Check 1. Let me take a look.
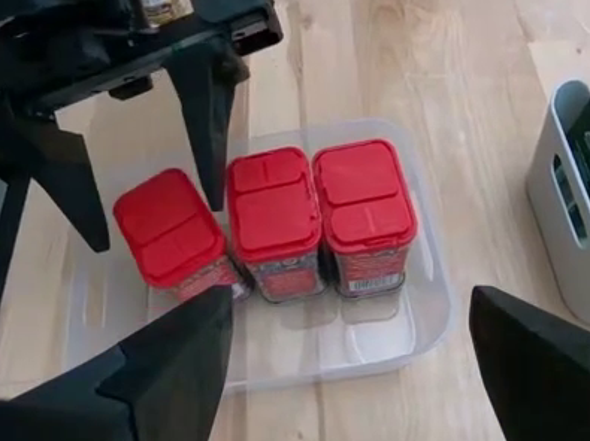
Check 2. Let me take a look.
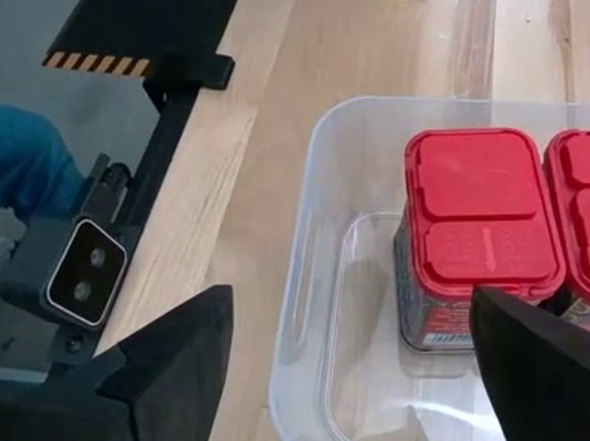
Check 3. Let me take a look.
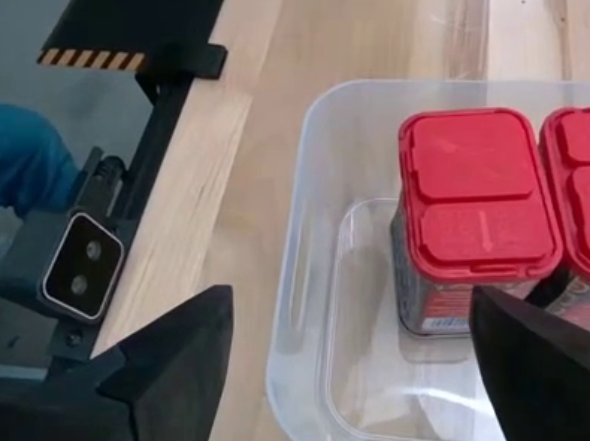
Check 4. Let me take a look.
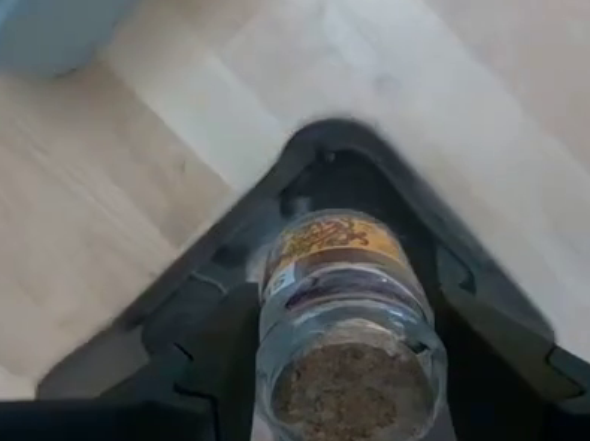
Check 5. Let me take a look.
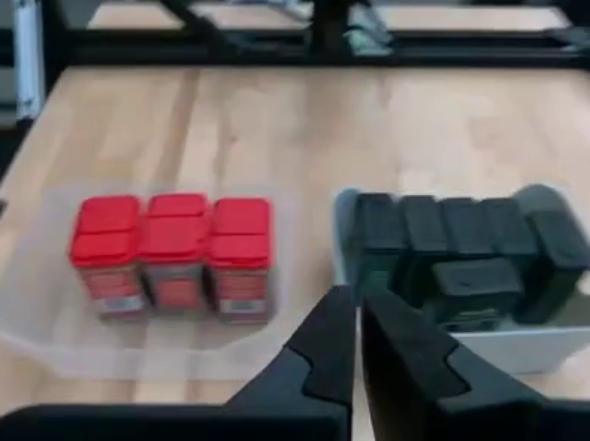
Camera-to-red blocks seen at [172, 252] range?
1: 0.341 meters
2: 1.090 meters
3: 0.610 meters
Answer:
1
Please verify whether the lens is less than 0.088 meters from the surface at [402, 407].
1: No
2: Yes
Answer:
2
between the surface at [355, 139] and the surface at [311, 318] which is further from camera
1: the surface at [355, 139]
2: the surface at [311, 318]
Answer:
1
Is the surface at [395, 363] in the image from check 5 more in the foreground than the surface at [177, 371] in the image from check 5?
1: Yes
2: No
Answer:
1
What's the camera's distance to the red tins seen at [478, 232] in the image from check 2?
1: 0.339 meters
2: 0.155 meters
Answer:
2
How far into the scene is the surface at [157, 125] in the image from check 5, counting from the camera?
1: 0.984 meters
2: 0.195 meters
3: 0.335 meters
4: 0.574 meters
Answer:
4
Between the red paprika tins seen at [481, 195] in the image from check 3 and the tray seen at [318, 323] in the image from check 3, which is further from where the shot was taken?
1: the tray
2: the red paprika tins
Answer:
1
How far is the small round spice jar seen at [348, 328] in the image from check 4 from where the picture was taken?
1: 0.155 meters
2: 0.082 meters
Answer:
2
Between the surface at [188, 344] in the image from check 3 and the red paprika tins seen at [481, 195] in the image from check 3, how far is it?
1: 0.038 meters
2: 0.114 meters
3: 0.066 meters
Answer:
2
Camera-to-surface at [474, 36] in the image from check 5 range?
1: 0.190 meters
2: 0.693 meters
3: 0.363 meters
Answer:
2
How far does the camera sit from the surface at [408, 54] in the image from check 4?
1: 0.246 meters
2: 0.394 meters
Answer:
1
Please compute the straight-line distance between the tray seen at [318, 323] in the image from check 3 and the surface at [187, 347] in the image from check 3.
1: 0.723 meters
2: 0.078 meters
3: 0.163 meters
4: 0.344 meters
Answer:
3
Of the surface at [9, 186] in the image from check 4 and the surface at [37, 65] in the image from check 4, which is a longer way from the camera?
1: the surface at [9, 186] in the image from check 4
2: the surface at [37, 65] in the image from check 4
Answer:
1
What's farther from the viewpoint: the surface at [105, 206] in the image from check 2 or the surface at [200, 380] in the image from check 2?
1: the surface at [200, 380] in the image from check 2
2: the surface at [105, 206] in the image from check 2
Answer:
2
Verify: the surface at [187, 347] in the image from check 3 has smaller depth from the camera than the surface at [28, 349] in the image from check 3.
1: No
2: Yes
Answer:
2
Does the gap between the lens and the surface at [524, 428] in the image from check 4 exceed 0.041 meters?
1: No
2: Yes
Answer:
2
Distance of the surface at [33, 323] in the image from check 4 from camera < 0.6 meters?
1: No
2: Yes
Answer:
2
